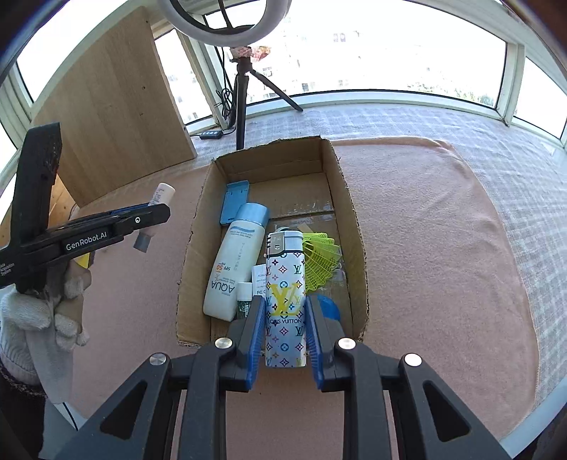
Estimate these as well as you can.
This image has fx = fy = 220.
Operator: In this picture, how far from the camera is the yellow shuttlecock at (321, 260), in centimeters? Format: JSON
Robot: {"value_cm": 21.5}
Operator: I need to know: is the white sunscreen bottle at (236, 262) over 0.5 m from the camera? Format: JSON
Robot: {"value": false}
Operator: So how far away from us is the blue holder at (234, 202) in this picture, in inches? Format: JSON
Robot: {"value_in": 12.2}
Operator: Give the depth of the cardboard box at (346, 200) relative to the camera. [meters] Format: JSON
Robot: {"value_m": 0.218}
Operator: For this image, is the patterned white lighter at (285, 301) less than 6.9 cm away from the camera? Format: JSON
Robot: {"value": false}
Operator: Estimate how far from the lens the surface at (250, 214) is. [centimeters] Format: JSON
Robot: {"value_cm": 26.0}
